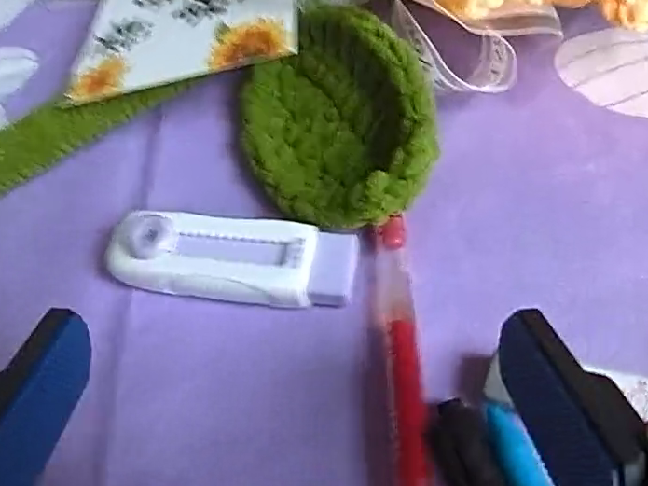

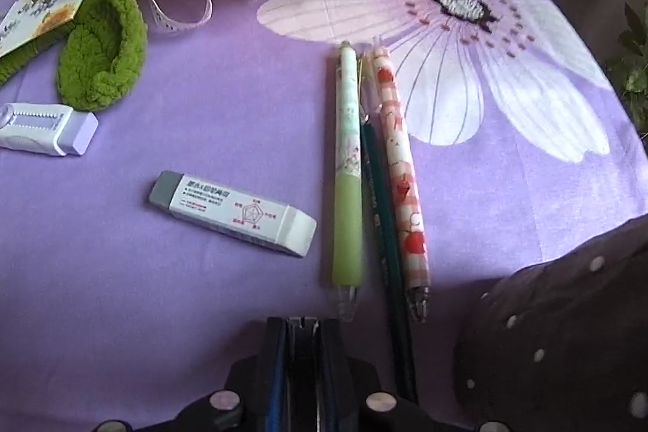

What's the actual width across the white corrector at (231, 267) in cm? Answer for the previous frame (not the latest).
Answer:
2.5 cm
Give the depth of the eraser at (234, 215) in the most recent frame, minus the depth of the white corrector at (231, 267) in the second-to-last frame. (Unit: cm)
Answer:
-3.1 cm
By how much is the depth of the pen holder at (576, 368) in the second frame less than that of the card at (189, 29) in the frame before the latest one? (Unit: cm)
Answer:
14.3 cm
